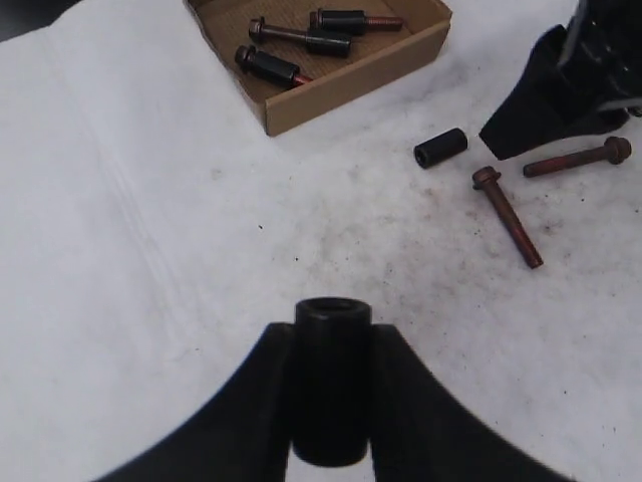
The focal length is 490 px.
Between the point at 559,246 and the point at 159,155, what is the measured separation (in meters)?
0.281

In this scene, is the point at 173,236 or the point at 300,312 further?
the point at 173,236

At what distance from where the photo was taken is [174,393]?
289mm

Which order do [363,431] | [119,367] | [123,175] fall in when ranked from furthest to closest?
[123,175]
[119,367]
[363,431]

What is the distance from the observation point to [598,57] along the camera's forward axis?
0.190 meters

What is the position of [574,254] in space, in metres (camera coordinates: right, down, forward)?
(0.166, 0.023, 0.328)

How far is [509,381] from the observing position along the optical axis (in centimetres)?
29.4

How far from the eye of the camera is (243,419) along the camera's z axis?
7.6 centimetres

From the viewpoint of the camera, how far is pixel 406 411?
8.0cm

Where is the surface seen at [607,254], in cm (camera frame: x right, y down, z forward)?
(18.7, 2.3, 32.8)

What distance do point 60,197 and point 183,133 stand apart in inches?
3.65

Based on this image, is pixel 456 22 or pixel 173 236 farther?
pixel 456 22

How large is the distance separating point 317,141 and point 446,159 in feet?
0.306

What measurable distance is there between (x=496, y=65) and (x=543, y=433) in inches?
10.47

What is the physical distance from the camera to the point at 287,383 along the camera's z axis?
0.098m

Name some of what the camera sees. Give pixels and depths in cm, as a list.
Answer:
- shallow brown cardboard box (341, 88): 35.4 cm
- short black cylindrical sleeve (333, 401): 10.4 cm
- rusty brown hex-head bolt (506, 215): 32.9 cm
- white-covered desk (151, 262): 32.1 cm

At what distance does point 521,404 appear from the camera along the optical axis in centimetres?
28.9

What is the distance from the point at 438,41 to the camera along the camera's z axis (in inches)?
14.61
